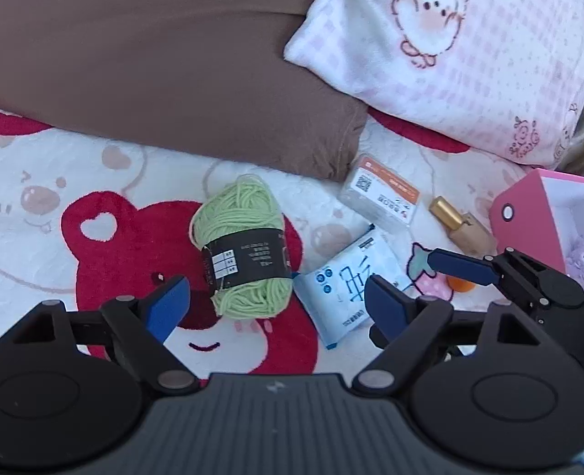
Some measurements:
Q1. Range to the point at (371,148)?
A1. 16.9 in

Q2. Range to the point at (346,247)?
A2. 14.8 in

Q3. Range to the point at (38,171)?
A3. 11.6 in

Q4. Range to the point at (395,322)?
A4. 4.4 in

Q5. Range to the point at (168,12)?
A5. 10.1 in

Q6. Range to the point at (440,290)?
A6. 15.3 in

